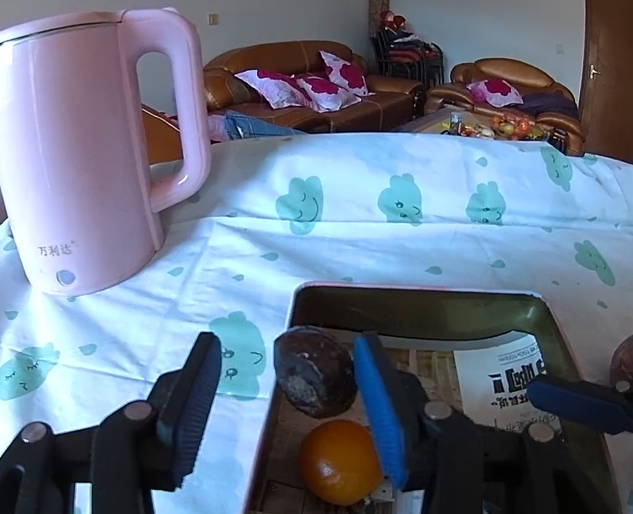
* **the surface at column 427, row 79 camera range:** 3.368 meters.
* **greater camera distance (the surface at column 85, row 446, the surface at column 562, row 202):** The surface at column 562, row 202.
* **camera depth of the surface at column 526, row 65:** 2.863 meters.
* **farther from lens, the surface at column 374, row 478 or the surface at column 236, row 226:** The surface at column 236, row 226.
* **measured distance the surface at column 427, row 79 to the surface at column 236, row 226:** 3.779 meters.
* **depth to the surface at column 566, row 240:** 0.312 meters.
